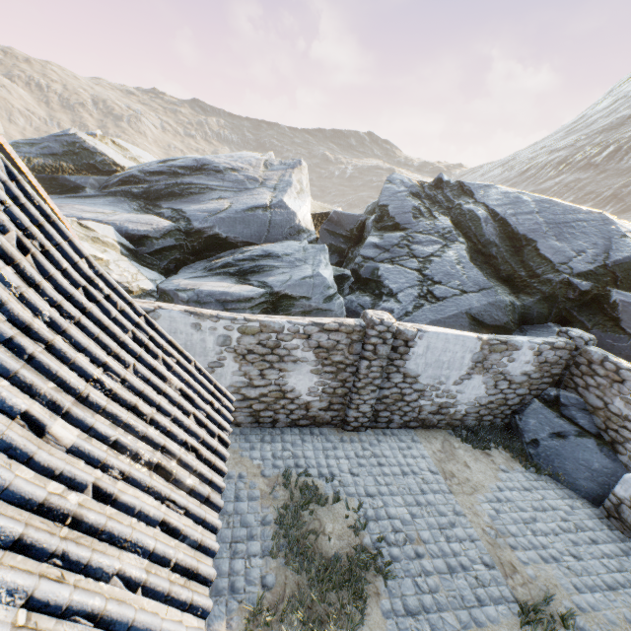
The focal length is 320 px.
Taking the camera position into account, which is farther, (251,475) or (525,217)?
(525,217)

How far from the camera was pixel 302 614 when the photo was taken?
4.53 meters

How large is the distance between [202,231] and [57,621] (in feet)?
46.0

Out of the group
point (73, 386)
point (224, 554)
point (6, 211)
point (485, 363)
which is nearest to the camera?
point (73, 386)

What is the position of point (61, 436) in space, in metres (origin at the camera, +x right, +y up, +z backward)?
(-1.66, -0.79, -2.07)

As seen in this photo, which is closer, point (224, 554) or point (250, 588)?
point (250, 588)

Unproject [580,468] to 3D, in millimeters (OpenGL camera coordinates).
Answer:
(6598, -3821, -7863)

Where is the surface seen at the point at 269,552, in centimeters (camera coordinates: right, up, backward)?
(-75, -390, -518)

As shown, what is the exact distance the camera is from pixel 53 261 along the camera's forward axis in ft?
9.25

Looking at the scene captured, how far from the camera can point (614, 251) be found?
11.0m

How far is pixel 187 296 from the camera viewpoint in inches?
400

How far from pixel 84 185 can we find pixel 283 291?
16571 mm

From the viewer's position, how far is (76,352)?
2.56m

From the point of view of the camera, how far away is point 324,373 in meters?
7.66

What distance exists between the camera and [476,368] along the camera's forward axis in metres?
8.39

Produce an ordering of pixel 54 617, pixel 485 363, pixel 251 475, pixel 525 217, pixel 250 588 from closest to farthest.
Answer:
pixel 54 617 → pixel 250 588 → pixel 251 475 → pixel 485 363 → pixel 525 217

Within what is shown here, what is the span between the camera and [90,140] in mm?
20406

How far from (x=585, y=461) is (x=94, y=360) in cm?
1060

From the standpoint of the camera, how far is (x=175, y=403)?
3.18 m

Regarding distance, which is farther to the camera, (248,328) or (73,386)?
(248,328)

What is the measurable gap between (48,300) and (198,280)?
9.53 meters

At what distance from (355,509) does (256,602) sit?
2305mm

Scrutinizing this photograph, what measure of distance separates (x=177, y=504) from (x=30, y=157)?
2493 centimetres
